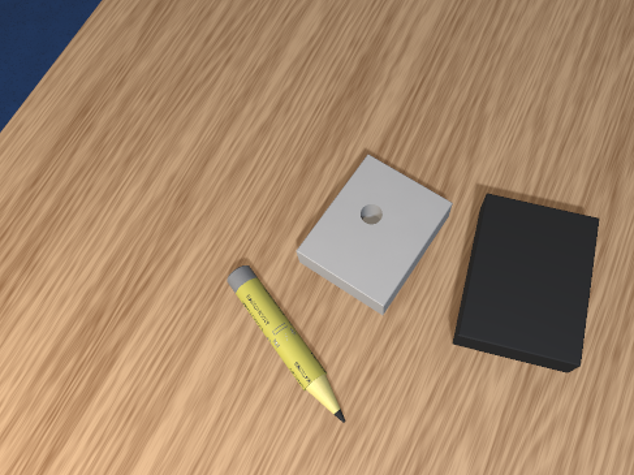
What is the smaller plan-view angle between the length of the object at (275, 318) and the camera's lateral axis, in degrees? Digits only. 54
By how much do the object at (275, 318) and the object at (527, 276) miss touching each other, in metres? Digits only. 0.080
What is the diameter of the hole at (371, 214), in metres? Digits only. 0.014
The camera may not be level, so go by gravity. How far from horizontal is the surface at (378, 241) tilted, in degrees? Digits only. 0
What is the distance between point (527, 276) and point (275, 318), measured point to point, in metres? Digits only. 0.158
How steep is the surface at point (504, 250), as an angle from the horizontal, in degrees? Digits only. 0
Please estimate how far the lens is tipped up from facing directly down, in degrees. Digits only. 22
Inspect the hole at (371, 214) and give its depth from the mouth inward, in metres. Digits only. 0.018
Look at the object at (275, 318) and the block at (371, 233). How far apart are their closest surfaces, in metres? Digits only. 0.029
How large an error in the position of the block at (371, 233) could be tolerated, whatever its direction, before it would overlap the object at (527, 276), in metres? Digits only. 0.020
